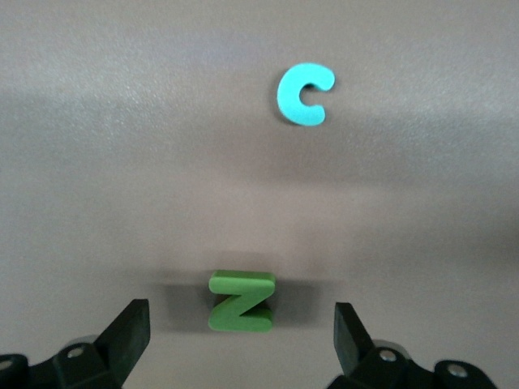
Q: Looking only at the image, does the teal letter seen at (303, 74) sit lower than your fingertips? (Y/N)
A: N
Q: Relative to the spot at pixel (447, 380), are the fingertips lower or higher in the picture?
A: higher
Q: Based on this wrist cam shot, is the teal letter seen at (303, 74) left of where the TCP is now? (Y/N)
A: N
